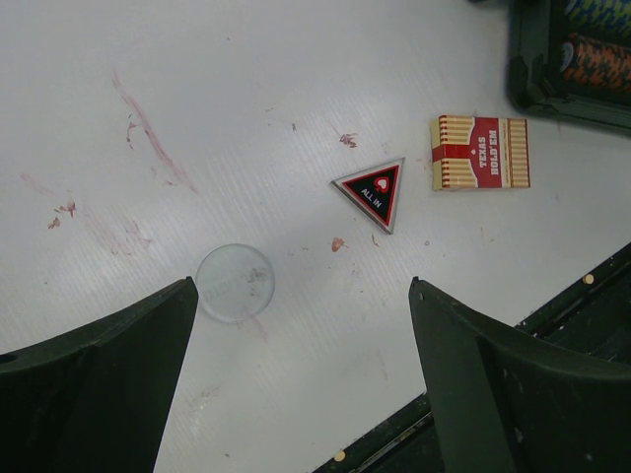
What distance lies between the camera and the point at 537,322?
38.2 cm

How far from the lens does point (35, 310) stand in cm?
27.9

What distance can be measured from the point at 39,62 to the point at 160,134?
9.8 cm

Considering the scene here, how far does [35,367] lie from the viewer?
0.228 feet

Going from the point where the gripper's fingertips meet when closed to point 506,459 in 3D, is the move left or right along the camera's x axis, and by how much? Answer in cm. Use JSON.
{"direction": "right", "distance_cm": 4.4}

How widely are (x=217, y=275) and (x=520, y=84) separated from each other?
32.0 cm

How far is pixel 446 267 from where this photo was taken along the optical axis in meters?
0.358

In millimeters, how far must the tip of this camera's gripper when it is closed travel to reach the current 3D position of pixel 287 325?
181

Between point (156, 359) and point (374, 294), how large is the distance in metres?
0.247

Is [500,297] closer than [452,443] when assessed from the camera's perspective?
No

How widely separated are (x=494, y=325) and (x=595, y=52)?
344 mm

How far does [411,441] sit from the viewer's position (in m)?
0.347

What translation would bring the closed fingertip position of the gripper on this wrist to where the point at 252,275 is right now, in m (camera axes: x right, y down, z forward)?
(-0.047, 0.009, 0.166)

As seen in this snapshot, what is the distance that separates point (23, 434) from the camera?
0.064m

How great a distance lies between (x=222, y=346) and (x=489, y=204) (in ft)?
0.908

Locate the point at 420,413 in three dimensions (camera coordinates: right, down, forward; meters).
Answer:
(0.093, 0.157, 0.350)

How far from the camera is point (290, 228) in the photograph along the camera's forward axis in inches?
12.77

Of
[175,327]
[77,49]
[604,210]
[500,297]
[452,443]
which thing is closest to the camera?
[452,443]

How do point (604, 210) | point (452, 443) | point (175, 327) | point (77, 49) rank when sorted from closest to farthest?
point (452, 443) → point (175, 327) → point (77, 49) → point (604, 210)

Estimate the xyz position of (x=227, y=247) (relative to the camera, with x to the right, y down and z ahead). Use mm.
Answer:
(-73, 5, 311)

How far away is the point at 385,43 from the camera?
348mm

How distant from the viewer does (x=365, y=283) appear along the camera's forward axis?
339 millimetres

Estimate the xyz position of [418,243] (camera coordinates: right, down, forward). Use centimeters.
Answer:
(9.1, 0.2, 35.2)

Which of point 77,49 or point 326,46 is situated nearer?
point 77,49

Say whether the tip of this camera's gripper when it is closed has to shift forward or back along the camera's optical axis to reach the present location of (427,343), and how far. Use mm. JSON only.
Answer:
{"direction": "back", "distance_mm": 23}

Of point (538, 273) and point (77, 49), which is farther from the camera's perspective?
point (538, 273)

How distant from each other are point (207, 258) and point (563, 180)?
35.8 cm
